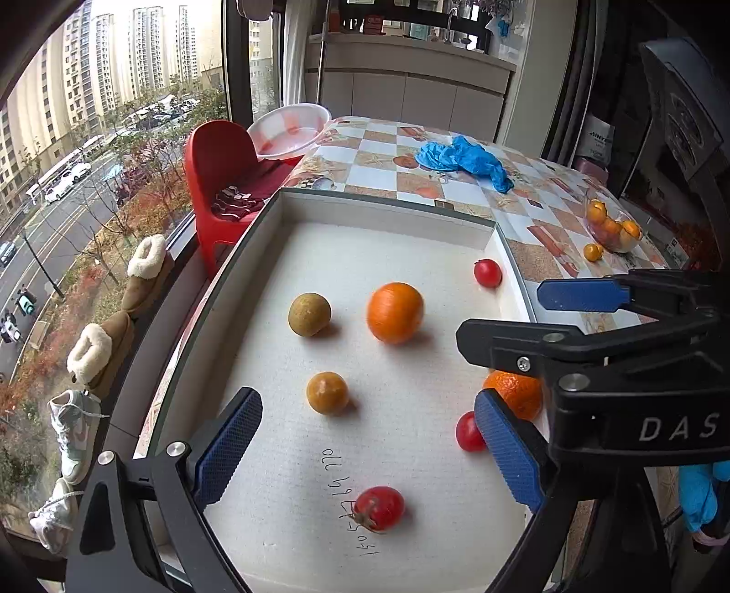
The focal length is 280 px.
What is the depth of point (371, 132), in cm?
47.3
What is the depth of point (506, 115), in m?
1.14
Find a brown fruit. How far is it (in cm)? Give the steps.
Position in the image: (309, 314)
Edge pixels: (309, 292), (309, 337)
Apparent span = 337 - 292 = 45 px
Real span ≈ 2.7 cm
Depth = focal length × real span / apparent span = 280 × 2.7 / 45 = 16.8 cm
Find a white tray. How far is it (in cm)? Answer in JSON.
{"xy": [383, 211], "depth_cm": 24.2}
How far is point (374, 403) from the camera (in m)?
0.15
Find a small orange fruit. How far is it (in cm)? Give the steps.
Position in the image: (327, 393)
Edge pixels: (306, 398), (348, 389)
Apparent span = √((348 - 306)² + (398 - 389)²) = 43 px
Real span ≈ 2.2 cm
Depth = focal length × real span / apparent span = 280 × 2.2 / 43 = 14.3 cm
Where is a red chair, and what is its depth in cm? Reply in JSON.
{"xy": [219, 159], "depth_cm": 69.1}
